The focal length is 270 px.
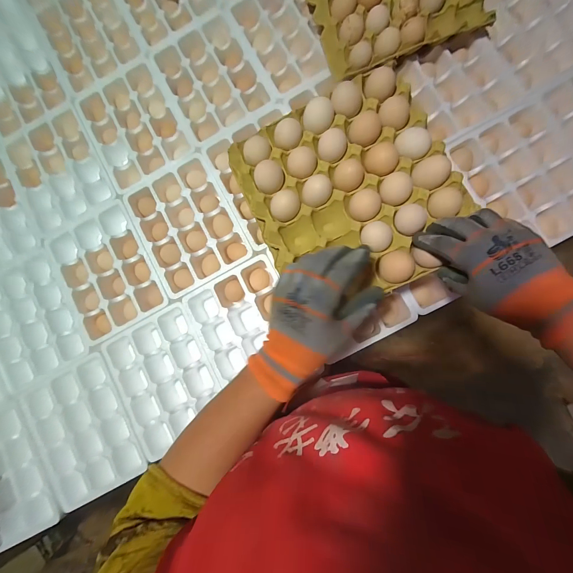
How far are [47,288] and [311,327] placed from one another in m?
0.575

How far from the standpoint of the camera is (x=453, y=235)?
299 mm

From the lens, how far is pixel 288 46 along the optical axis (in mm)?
536

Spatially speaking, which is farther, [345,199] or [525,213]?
[525,213]

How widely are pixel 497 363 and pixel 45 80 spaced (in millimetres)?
1717

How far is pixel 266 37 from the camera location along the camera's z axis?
54.6 centimetres

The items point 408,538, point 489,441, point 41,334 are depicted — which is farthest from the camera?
point 41,334

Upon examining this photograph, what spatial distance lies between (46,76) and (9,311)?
0.494 m

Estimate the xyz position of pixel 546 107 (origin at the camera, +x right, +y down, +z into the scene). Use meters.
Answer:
(0.476, -0.328, 0.489)

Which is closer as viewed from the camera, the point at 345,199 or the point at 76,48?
the point at 345,199

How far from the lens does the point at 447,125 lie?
50.5 centimetres

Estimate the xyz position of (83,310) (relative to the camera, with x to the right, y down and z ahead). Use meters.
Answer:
(-0.398, 0.046, 0.523)

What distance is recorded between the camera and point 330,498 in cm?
19.4

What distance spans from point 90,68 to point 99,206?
0.300 metres

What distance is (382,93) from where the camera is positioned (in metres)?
0.378

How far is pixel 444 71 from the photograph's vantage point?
0.517 m

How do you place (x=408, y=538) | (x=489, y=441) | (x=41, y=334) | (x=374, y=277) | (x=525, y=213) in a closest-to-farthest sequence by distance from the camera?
(x=408, y=538), (x=489, y=441), (x=374, y=277), (x=525, y=213), (x=41, y=334)

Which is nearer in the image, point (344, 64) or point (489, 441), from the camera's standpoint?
point (489, 441)

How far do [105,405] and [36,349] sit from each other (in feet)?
0.569

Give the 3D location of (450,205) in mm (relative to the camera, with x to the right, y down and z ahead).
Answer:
(216, -107, 352)

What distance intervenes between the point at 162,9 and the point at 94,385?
0.775 meters

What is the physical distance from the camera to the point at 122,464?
0.495 m

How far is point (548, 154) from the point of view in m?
0.499
